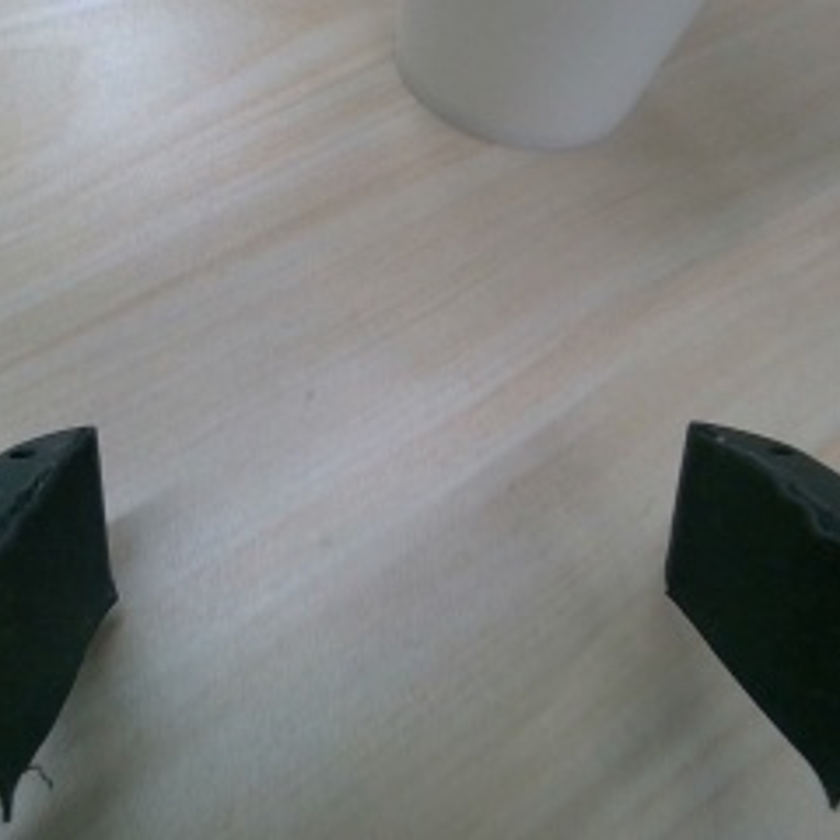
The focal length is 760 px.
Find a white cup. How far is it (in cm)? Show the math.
Location: (530, 68)
Edges: (404, 75), (652, 75)
Size in the image = 652 - 404 = 248 px
Physical size ≈ 5.1 cm
Depth = focal length * physical size / size in the image = 760 * 5.1 / 248 = 15.6 cm
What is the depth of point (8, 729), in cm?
6.9
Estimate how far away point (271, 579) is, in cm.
11.4
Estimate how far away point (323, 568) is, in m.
0.116
